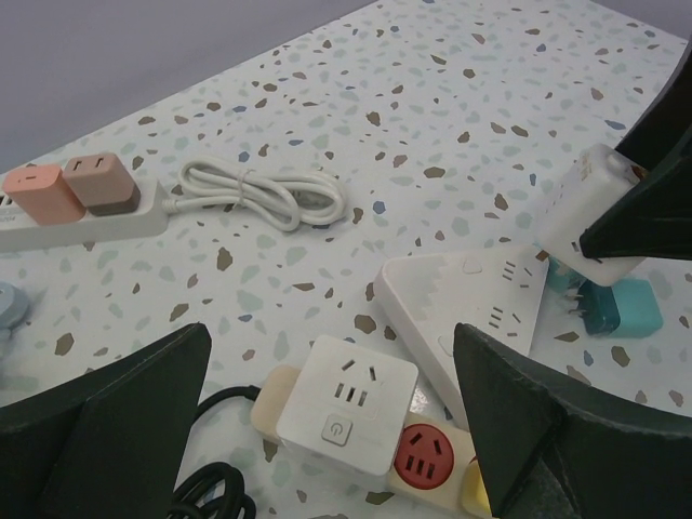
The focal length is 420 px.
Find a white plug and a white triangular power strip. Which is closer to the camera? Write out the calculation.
White plug: pixel (342, 418), depth ≈ 20.6 cm
White triangular power strip: pixel (489, 289), depth ≈ 30.4 cm
Depths: 20.6 < 30.4
Closer to the camera: white plug
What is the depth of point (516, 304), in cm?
30.2
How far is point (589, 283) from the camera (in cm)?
32.0
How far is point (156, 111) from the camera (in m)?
0.489
